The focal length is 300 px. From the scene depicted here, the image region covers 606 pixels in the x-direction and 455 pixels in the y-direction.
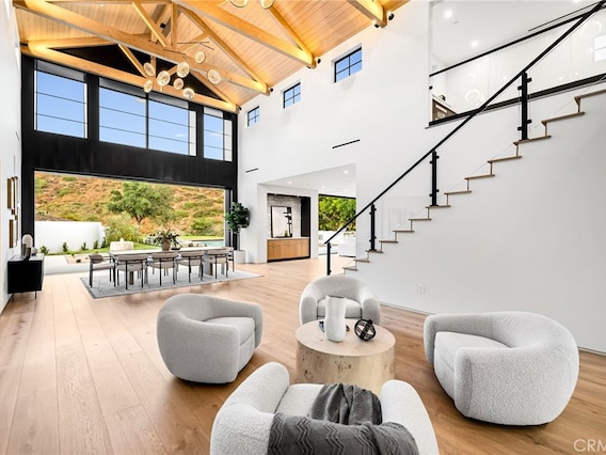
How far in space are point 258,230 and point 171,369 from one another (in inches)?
311

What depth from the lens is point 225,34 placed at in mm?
8072

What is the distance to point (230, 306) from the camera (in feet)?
9.77

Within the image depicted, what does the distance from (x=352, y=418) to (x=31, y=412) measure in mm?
2243

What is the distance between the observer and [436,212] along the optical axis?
4448mm

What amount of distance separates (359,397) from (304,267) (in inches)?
321

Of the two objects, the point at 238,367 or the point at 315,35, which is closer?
the point at 238,367

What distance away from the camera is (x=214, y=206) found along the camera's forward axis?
1599 cm

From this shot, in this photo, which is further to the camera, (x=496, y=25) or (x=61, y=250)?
(x=61, y=250)

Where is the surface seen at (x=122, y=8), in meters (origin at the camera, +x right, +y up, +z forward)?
(-4.34, 5.24, 7.00)

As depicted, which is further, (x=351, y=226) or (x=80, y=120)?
(x=351, y=226)

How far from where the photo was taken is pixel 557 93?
13.1ft

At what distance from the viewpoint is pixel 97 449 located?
1.67 metres

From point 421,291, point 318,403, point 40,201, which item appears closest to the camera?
point 318,403

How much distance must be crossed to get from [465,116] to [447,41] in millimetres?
2019

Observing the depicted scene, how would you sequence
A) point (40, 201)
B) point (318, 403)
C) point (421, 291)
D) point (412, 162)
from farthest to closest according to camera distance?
point (40, 201), point (412, 162), point (421, 291), point (318, 403)

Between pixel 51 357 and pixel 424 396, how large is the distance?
135 inches

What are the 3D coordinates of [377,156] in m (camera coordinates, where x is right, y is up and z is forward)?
(1.55, 1.50, 6.37)

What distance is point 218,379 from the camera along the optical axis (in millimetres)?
2373

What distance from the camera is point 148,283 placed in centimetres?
658

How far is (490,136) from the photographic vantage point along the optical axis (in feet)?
15.2

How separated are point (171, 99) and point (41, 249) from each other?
20.1 feet

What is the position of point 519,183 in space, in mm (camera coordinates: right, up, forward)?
(2588, 533, 3681)
